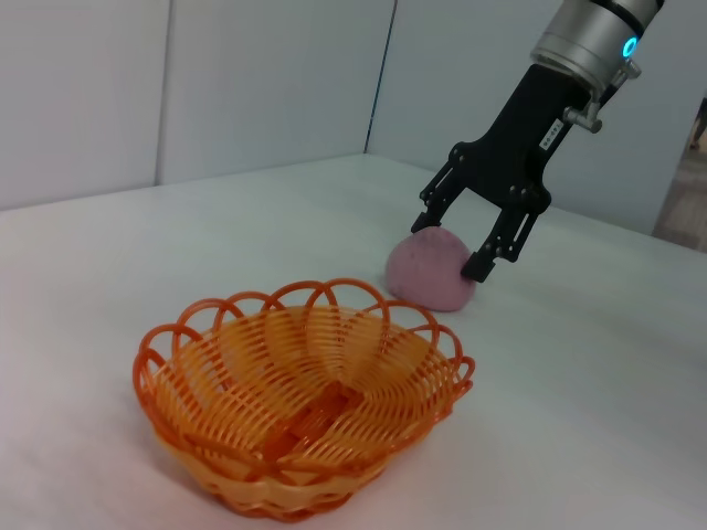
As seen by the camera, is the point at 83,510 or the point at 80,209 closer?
the point at 83,510

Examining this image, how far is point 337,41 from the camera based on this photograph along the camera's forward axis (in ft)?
2.508

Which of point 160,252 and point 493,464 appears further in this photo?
point 160,252

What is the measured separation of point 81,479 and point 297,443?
0.088 meters

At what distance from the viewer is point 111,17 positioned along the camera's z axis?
49.9 centimetres

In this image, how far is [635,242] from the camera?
0.744 m

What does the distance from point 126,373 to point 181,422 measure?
0.217ft

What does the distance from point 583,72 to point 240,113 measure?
1.150 feet

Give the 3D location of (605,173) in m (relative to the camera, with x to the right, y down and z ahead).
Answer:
(0.311, -0.113, 0.811)

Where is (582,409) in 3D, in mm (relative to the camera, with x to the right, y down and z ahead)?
(131, 78, 375)

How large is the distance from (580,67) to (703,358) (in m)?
0.222

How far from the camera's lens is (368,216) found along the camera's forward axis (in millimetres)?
637

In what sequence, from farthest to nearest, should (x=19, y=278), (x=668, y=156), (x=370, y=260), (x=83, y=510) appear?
1. (x=668, y=156)
2. (x=370, y=260)
3. (x=19, y=278)
4. (x=83, y=510)

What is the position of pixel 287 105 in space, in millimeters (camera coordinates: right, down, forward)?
(-62, -175, 722)

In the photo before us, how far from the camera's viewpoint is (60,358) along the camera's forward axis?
324 mm

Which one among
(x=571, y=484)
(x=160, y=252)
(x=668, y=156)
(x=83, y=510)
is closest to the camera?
(x=83, y=510)

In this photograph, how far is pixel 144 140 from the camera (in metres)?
0.566

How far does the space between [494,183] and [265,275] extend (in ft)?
0.544

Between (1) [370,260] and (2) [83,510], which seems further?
(1) [370,260]

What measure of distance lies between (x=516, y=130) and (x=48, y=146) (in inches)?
12.99

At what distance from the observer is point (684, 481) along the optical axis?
329 mm

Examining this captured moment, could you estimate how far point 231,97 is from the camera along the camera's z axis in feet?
2.101

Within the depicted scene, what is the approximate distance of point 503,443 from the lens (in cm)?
32.9
